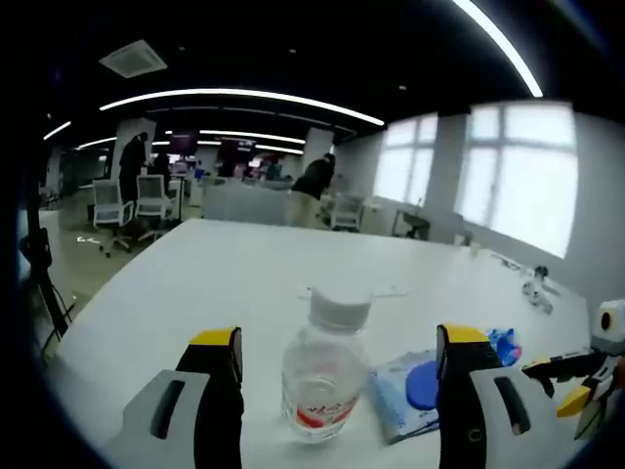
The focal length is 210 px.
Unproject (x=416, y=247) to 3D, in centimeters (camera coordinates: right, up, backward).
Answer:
(43.5, -3.5, -103.8)

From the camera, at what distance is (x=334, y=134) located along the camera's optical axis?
17.625 feet

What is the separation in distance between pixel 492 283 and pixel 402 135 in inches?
151.16

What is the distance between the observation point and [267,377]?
20.7cm

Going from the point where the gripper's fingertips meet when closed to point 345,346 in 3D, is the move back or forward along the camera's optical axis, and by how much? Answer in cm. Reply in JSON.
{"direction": "back", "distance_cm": 2.0}

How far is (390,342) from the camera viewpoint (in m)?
0.31

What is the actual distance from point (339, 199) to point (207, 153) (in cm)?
394.6

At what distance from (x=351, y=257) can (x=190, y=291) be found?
20.17 inches

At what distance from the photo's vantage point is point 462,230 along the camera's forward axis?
1.49 m

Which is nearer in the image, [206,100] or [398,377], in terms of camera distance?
[398,377]

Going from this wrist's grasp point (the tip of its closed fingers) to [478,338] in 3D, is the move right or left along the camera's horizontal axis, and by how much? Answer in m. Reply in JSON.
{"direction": "right", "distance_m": 0.075}

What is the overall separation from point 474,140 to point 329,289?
3.16 m

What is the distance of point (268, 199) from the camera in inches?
40.59

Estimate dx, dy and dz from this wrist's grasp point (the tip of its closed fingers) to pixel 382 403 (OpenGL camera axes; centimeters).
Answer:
(5.8, -13.7, -5.7)

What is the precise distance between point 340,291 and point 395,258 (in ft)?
2.38

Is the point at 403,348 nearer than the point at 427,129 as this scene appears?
Yes

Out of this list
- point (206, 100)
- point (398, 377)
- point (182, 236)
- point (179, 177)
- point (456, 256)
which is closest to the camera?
point (398, 377)

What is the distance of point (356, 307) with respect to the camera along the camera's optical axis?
0.10 m

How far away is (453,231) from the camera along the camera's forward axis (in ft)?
4.76

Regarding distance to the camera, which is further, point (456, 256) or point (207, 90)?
point (207, 90)

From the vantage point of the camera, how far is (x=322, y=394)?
0.320 feet

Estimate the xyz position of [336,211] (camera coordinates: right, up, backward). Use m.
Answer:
(0.036, 0.454, -3.168)

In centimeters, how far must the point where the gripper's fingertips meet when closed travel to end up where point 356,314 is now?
3.2

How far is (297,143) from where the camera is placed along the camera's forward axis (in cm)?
531.8

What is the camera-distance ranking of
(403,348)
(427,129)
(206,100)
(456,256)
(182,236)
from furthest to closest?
(206,100) → (427,129) → (456,256) → (182,236) → (403,348)

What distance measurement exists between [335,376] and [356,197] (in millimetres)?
3241

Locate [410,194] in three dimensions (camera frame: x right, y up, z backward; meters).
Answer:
(1.348, 0.813, -3.424)
